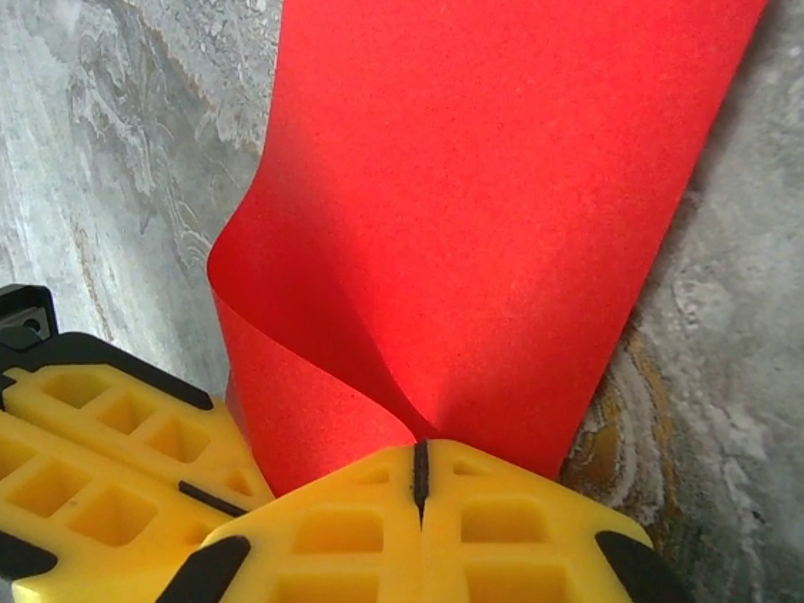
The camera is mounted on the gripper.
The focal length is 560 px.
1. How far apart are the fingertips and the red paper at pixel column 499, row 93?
Roughly 62 mm
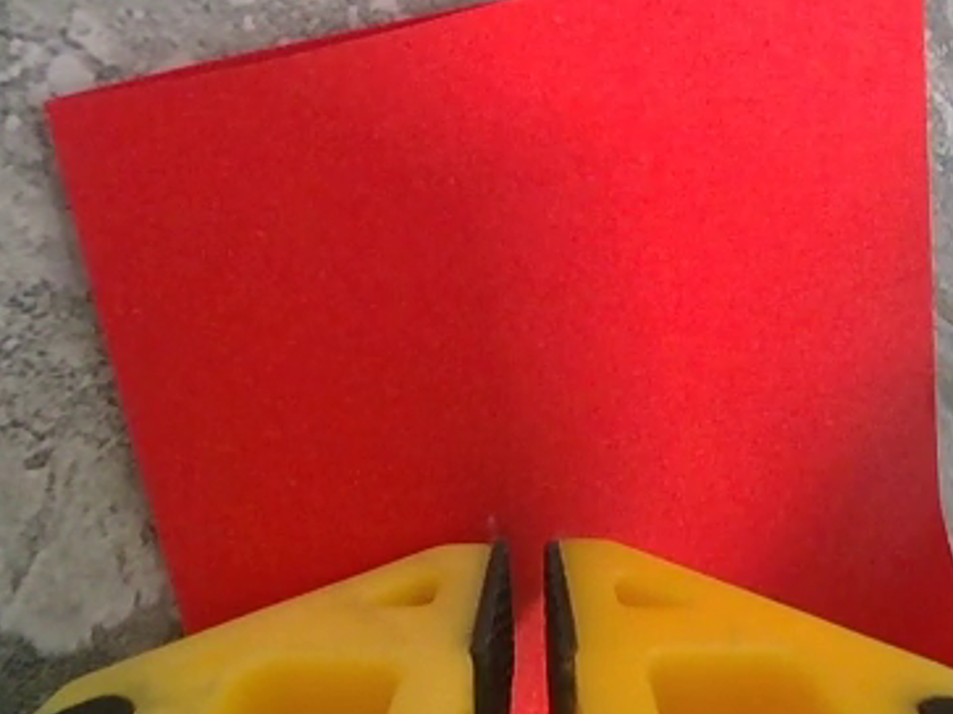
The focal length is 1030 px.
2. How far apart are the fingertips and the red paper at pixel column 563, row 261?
Roughly 31 mm
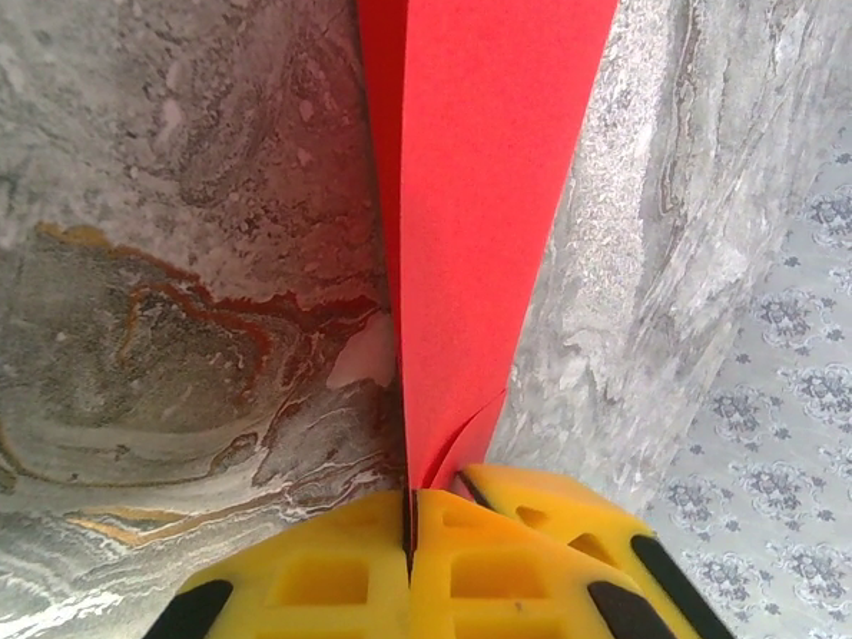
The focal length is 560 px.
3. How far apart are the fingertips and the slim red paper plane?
Roughly 85 mm
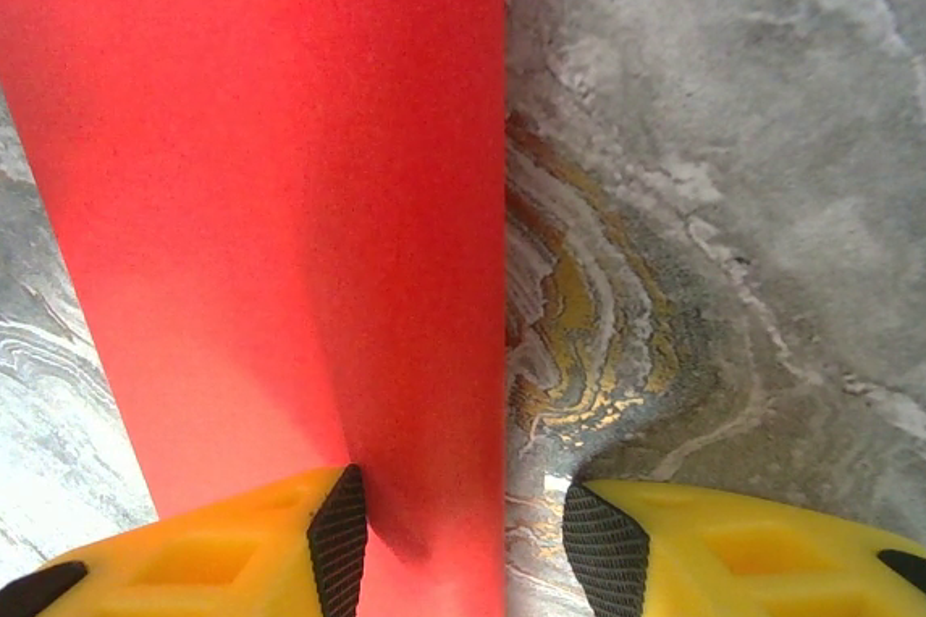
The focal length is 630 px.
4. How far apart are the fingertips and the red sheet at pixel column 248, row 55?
Roughly 68 mm
